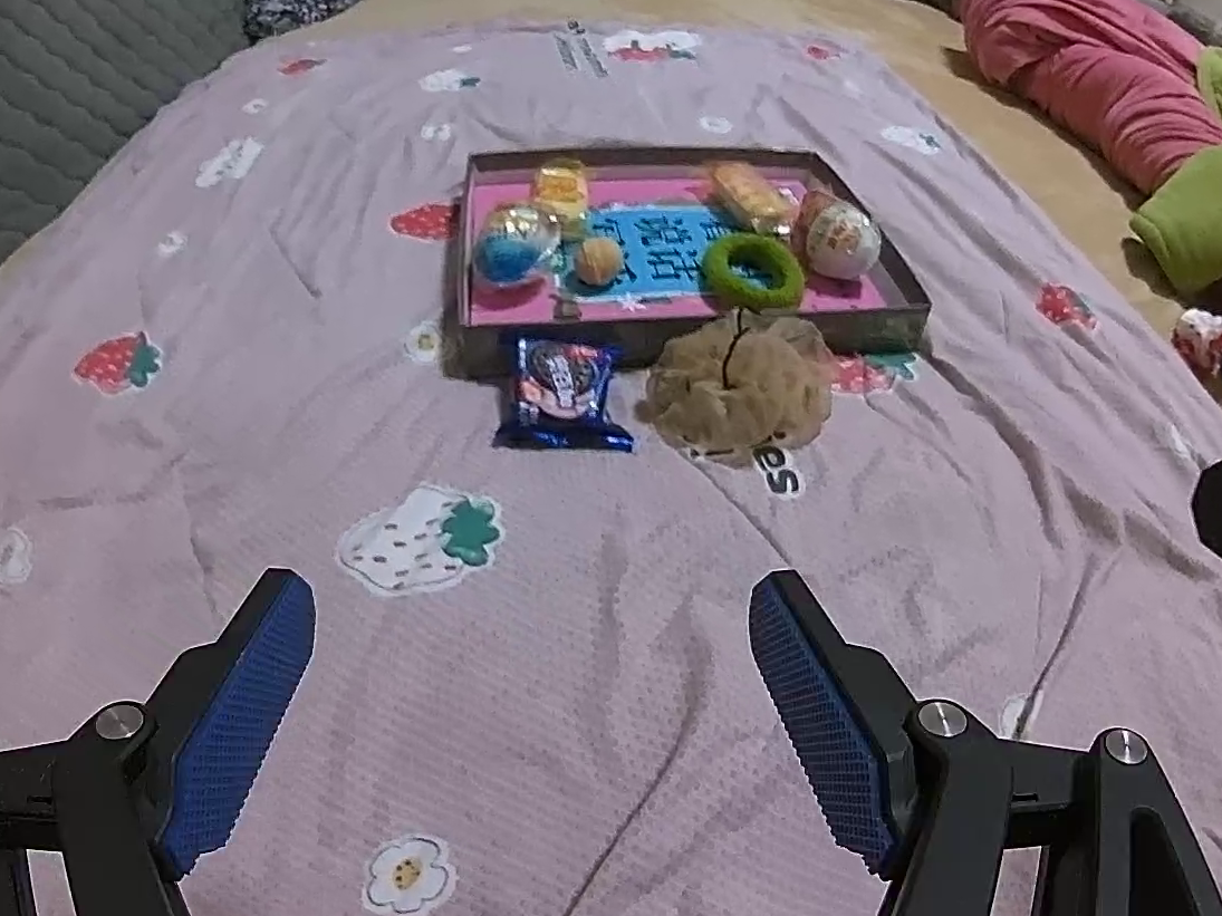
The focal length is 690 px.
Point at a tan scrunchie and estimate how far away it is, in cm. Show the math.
Pixel: (737, 391)
Edges: (647, 380), (832, 394)
Span in the image = √((832 - 647)² + (394 - 380)²) = 186 px
True span ≈ 10.0 cm
Distance = focal length · true span / span in the image = 690 · 10.0 / 186 = 37.1 cm
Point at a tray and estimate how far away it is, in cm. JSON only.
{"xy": [868, 324], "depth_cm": 40.0}
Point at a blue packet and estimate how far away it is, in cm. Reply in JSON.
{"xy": [564, 393], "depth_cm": 36.4}
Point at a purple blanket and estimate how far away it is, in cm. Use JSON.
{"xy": [550, 692], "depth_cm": 25.3}
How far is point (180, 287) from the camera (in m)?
0.456
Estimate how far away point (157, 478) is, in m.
0.332
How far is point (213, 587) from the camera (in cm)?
28.5
